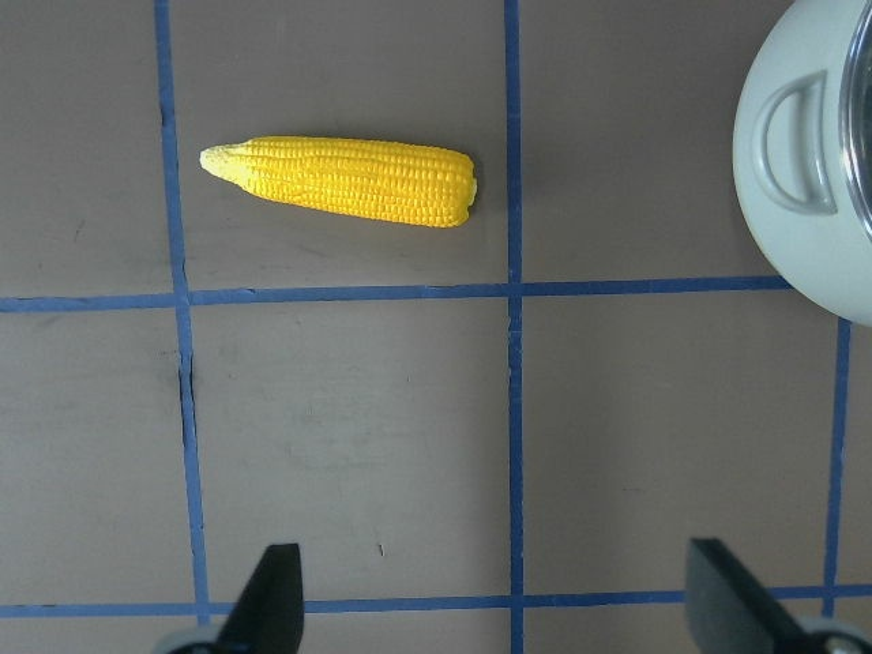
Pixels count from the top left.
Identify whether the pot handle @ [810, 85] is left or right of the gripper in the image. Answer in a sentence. The lateral correction needed for the pot handle @ [810, 85] is to the right.
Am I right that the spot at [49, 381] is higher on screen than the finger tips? Yes.
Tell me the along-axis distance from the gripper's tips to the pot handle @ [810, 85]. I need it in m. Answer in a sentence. Counting only the direction the gripper points, the pot handle @ [810, 85] is ahead of the jaw tips by 0.180m.
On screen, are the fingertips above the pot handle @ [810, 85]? No.
